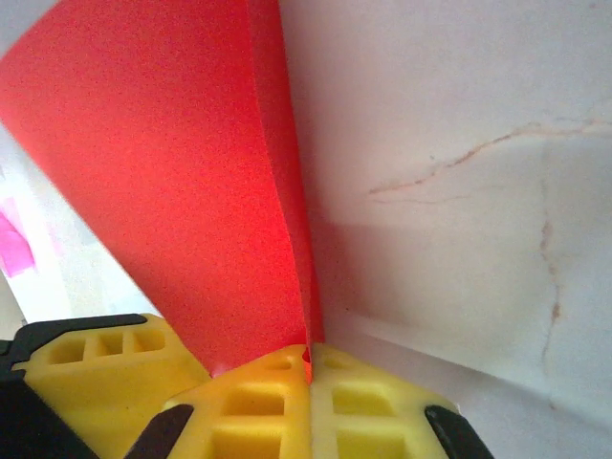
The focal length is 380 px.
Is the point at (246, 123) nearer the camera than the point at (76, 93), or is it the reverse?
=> the point at (246, 123)
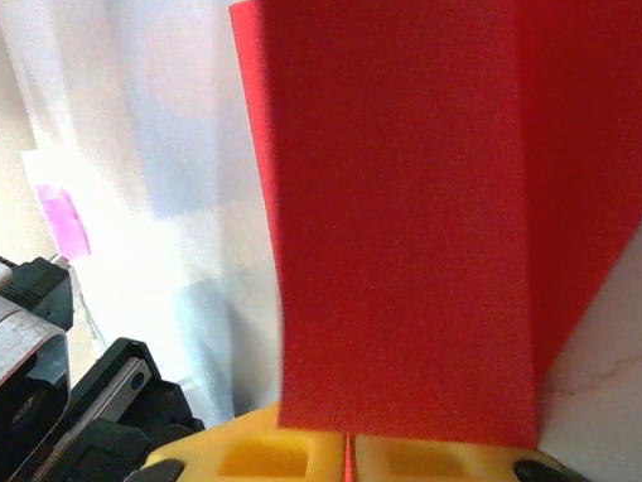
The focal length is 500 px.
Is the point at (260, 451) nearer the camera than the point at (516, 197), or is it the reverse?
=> the point at (516, 197)
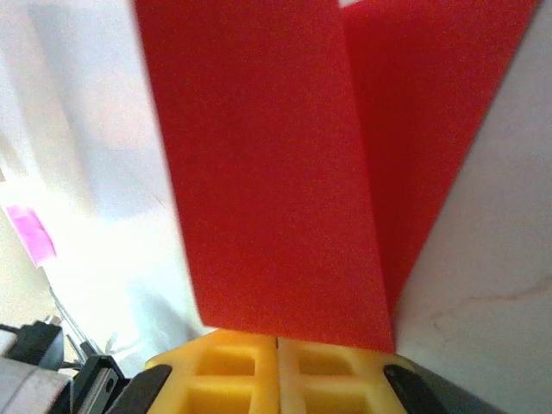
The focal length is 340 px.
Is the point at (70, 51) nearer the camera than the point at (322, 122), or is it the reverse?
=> the point at (322, 122)
